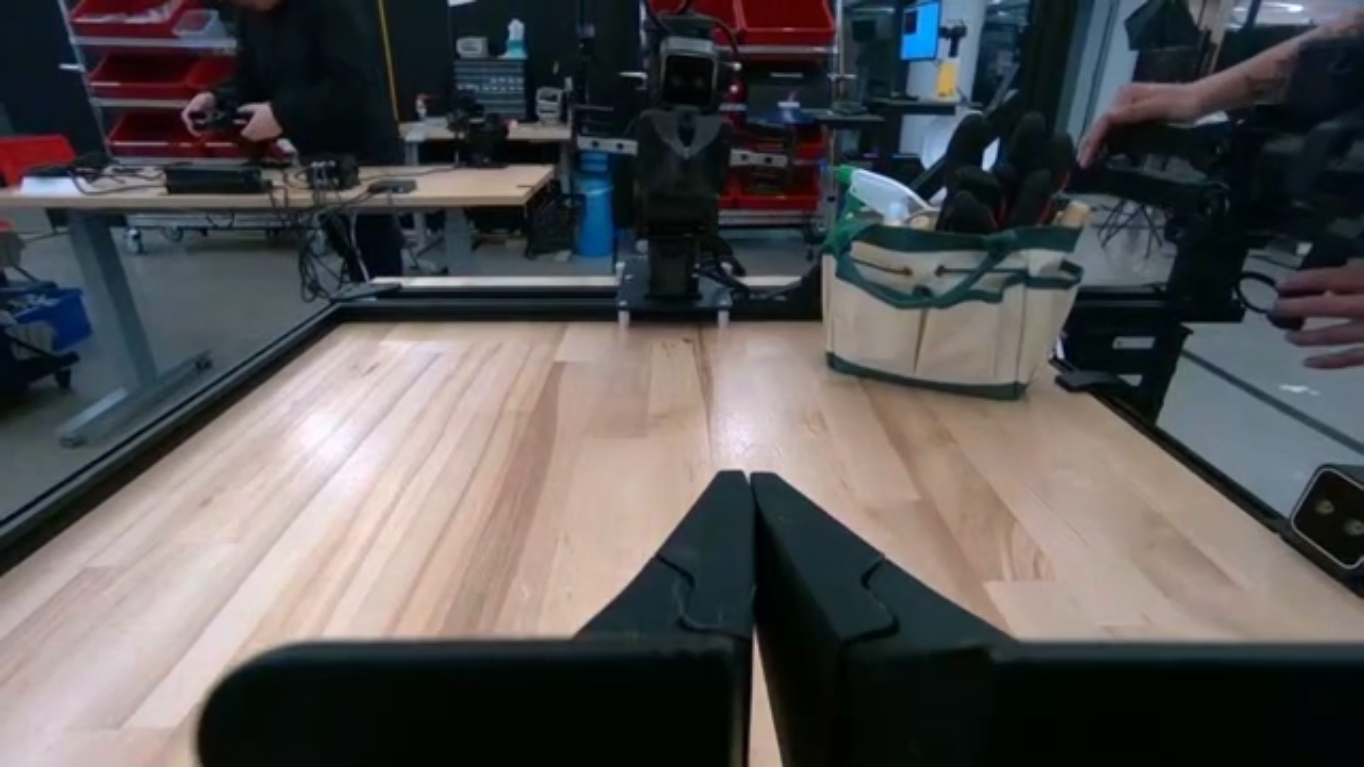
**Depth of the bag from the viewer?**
About 53.6 cm

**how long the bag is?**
About 19.4 cm

